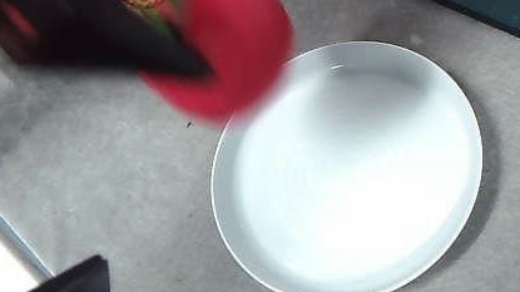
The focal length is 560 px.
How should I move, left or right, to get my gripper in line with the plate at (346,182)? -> right
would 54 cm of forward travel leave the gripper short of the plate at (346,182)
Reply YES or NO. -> NO.
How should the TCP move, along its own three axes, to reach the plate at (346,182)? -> 2.0 cm to the right, 9.5 cm down, 23.9 cm forward.
